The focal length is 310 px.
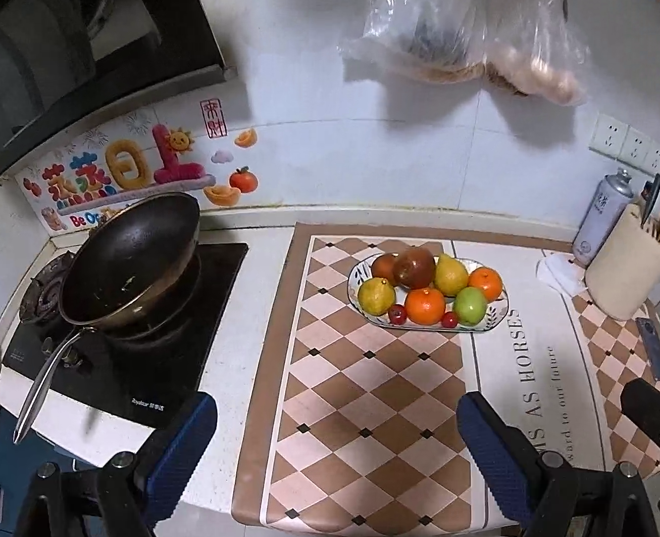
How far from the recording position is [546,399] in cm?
36.4

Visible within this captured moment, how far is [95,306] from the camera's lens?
0.461 metres

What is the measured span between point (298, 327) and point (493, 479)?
44.0 cm

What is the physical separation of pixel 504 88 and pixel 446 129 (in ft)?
0.450

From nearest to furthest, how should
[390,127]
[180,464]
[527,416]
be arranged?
[180,464] < [527,416] < [390,127]

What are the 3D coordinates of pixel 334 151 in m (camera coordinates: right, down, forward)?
(0.007, -0.222, 0.560)

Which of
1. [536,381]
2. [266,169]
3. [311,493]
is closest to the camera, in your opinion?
[311,493]

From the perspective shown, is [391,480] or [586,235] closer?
[391,480]

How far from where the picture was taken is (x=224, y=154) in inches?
22.66

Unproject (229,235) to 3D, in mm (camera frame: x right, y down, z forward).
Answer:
(-230, -78, 681)

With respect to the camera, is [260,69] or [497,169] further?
[497,169]

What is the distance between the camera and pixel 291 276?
0.576 metres

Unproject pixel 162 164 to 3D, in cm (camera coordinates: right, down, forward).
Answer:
(-37.0, -24.2, 59.1)

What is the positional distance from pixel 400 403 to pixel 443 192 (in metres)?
0.422

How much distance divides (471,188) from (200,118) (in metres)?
0.553

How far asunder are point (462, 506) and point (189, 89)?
71.1 cm

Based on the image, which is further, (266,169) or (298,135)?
(266,169)

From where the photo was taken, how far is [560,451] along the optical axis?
0.987 feet

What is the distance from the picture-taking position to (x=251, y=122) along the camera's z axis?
522 millimetres

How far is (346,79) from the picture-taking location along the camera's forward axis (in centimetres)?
45.3

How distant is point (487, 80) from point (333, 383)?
0.557m

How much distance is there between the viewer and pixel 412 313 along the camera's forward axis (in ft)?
1.477

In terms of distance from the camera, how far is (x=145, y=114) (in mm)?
497
